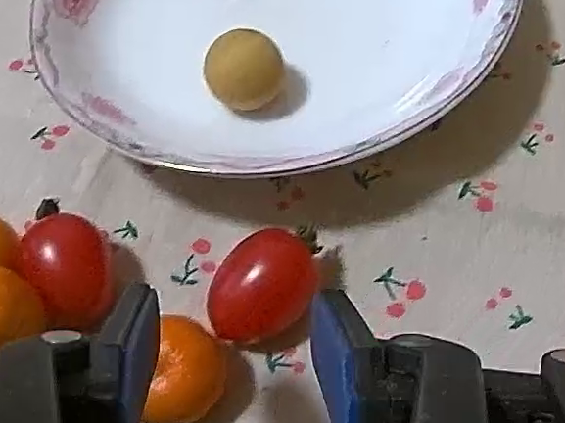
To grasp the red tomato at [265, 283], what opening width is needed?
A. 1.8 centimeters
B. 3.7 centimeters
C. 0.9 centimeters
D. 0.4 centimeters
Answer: B.
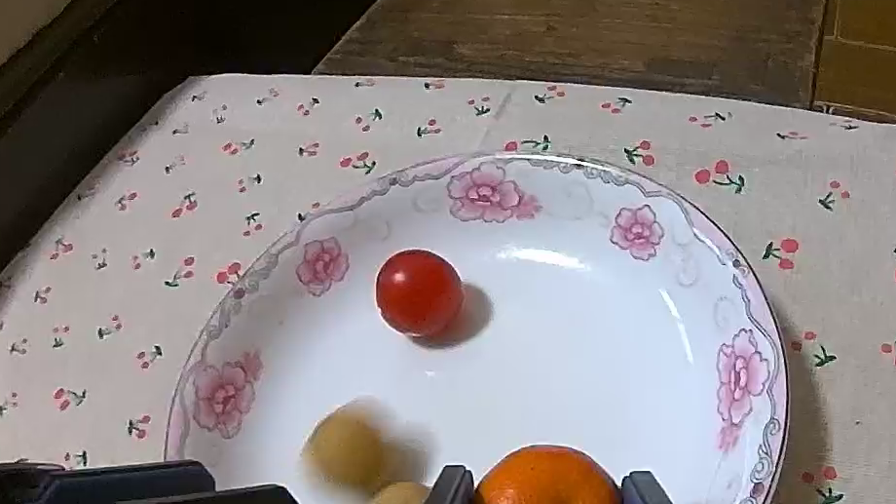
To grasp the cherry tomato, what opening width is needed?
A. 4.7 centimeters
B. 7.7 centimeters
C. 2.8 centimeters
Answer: C.
